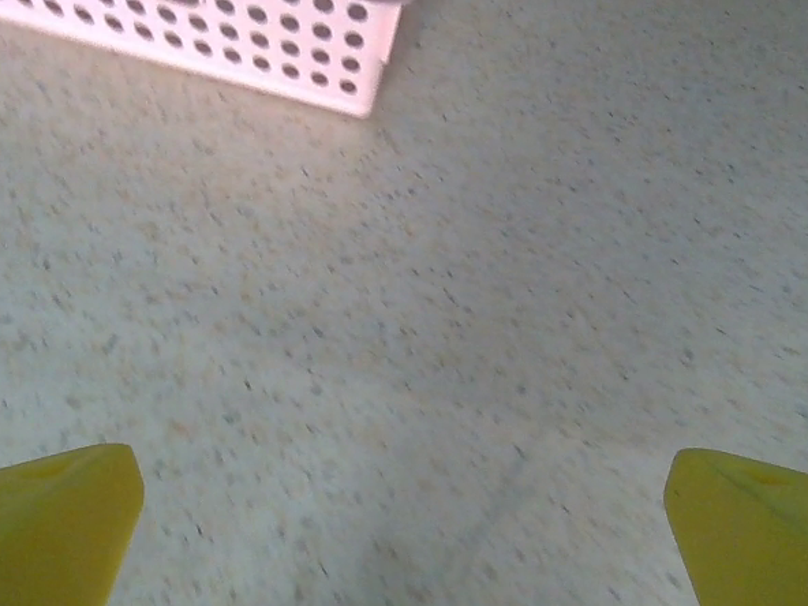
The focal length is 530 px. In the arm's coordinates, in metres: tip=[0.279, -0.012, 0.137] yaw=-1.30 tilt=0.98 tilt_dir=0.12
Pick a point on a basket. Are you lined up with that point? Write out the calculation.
Basket: at (231, 30)
Spot straight below the gripper: (331, 521)
Offset right in the picture ≈ -0.065 m
Offset up in the picture ≈ 0.207 m
Picture right, in the arm's axes = (cos(yaw), sin(yaw)) = (cos(-1.30), sin(-1.30)) = (0.267, -0.964)
Picture up, in the arm's axes = (-sin(yaw), cos(yaw)) = (0.964, 0.267)
Move = offset right · picture right + offset up · picture up = -0.065 · (0.267, -0.964) + 0.207 · (0.964, 0.267) = (0.182, 0.118) m
Goal = tip + move = (0.279, -0.012) + (0.182, 0.118) = (0.461, 0.106) m
Length of the move = √(0.182² + 0.118²) = 0.217 m
Lined up (within 0.02 m)? 0.217 ≥ 0.02, so no
